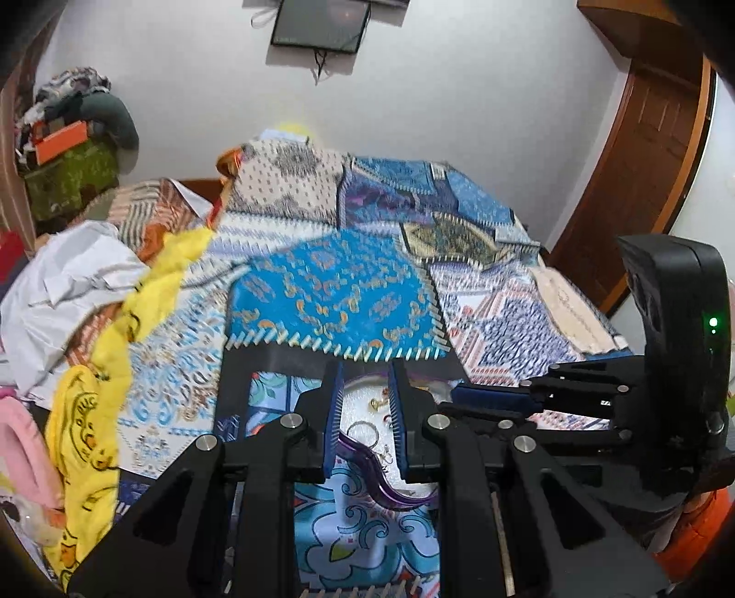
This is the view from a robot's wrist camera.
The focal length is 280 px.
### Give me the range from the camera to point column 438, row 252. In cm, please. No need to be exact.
Relative to the camera, point column 438, row 252 sits at a depth of 46 cm.

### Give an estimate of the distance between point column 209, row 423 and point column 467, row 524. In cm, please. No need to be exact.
The Euclidean distance from point column 209, row 423 to point column 467, row 524 measures 20 cm.

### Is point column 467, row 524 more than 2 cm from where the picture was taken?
Yes.

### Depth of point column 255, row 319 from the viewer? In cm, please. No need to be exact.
Seen from the camera, point column 255, row 319 lies at a depth of 23 cm.

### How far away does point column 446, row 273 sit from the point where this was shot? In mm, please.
Relative to the camera, point column 446, row 273 sits at a depth of 357 mm.

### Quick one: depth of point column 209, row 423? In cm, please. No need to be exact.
From the viewpoint of this photo, point column 209, row 423 is 18 cm away.

